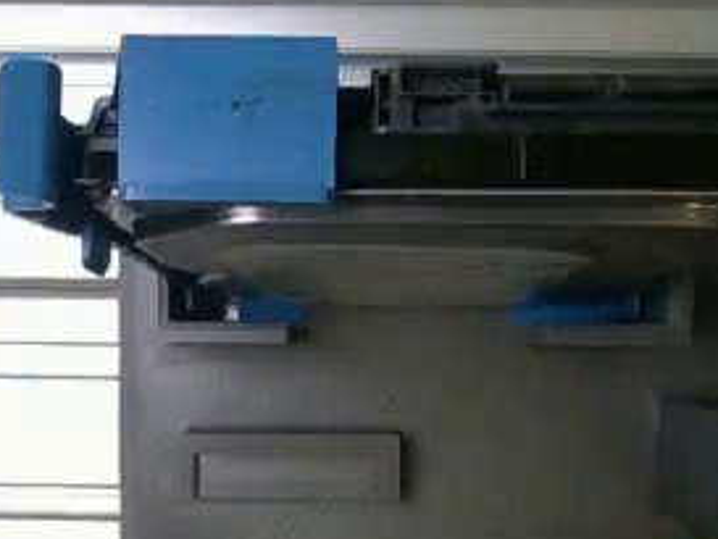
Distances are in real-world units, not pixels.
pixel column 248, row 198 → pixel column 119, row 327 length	6 inches.
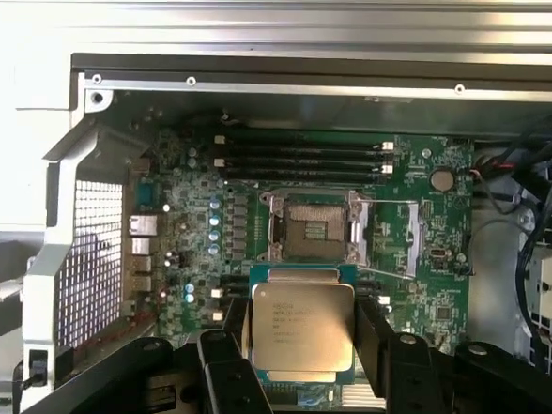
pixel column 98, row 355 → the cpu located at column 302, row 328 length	8 inches.
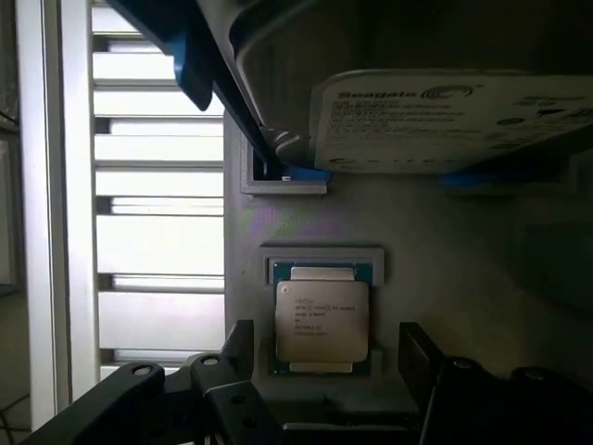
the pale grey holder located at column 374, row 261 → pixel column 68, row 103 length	7 inches.
